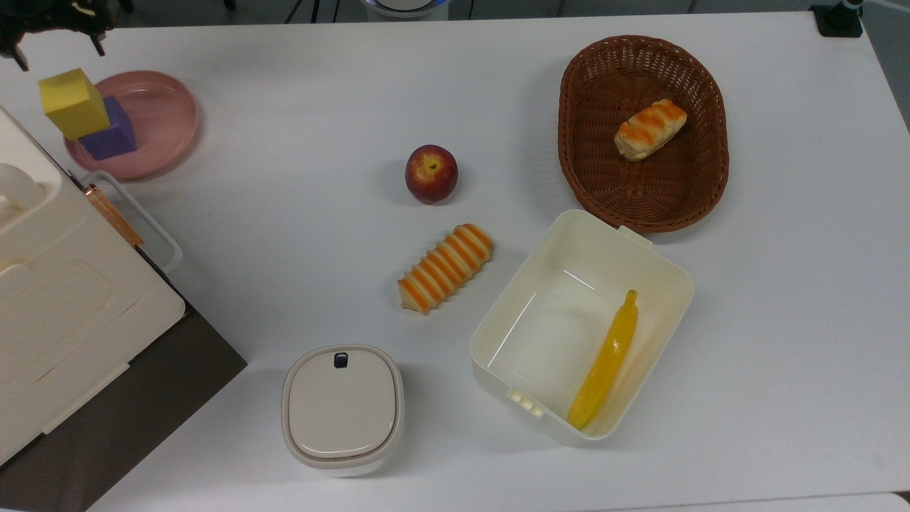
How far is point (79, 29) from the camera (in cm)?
77.6
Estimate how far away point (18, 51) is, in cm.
79.5
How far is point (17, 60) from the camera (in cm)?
79.0
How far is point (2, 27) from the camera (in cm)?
76.1
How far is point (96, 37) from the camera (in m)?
0.806
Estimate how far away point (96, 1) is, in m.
0.756
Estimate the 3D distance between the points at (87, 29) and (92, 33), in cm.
0.8
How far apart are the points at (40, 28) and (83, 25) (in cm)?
4.6
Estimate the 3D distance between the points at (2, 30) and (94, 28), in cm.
10.1
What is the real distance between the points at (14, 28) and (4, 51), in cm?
4.6
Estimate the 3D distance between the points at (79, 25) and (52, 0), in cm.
5.7
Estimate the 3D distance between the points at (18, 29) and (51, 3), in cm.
6.5
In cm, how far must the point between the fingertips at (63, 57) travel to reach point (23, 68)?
4.9
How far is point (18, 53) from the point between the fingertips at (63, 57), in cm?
4.9
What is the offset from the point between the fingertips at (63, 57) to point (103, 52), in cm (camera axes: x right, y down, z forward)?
5.0, -0.7, 0.4
